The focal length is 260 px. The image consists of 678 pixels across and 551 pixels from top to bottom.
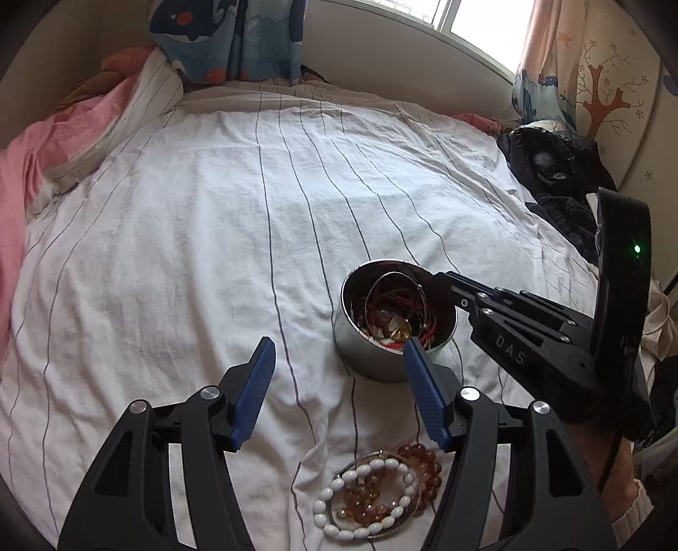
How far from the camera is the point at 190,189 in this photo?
0.29 meters

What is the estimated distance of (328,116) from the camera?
588 millimetres

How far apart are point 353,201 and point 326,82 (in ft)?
2.54

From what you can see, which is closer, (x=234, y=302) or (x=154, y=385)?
(x=154, y=385)

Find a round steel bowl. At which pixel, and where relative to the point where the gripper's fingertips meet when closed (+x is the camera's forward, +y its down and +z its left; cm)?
(373,360), offset (5.3, 2.7, -2.7)

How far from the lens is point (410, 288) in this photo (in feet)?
0.77

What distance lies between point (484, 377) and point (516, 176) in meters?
0.75

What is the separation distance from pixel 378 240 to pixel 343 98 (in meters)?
0.67

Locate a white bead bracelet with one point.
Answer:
[365,500]

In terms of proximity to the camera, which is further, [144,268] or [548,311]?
[144,268]

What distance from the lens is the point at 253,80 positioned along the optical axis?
629 millimetres

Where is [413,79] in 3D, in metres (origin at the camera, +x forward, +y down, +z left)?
(0.817, -0.812, -0.316)

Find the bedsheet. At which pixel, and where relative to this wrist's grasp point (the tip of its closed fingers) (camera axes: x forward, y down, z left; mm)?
(254, 212), offset (155, -108, 94)

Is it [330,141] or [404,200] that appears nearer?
[404,200]

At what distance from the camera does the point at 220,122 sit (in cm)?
48.4

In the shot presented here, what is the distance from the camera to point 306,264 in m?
0.26

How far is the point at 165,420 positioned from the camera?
0.06 meters

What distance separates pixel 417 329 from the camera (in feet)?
0.71

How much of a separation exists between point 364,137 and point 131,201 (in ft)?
1.75

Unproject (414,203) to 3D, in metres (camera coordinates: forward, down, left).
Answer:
(0.388, -0.115, -0.122)

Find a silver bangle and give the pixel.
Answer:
(384, 282)
